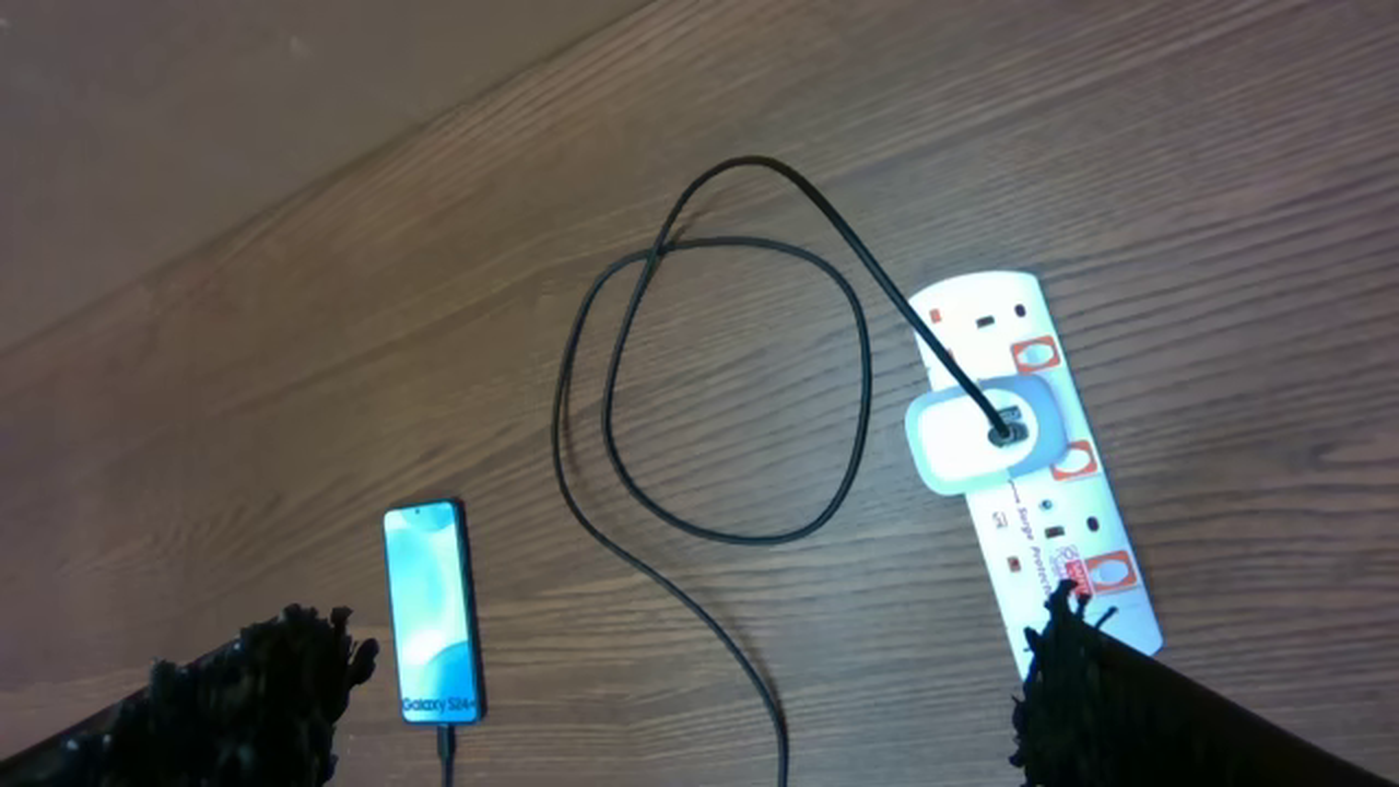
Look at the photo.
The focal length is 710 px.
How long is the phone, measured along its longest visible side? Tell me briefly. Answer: Best guess, 0.157 m.
